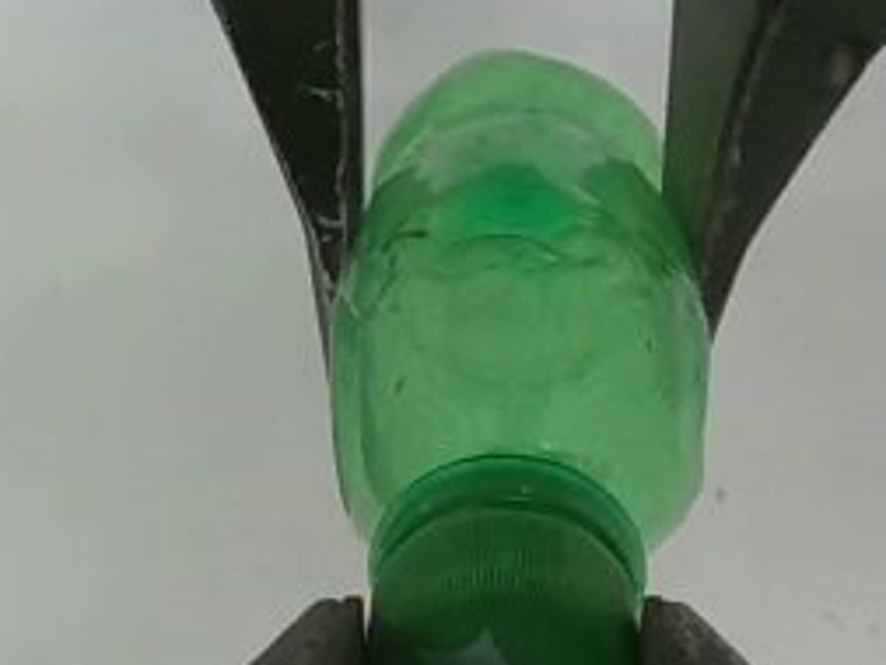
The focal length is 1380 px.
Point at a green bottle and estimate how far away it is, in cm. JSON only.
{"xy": [520, 341], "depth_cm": 17.1}
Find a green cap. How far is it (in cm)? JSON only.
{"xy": [506, 568], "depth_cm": 14.0}
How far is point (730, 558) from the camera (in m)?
0.445
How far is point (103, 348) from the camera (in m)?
0.387
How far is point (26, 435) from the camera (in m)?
0.376
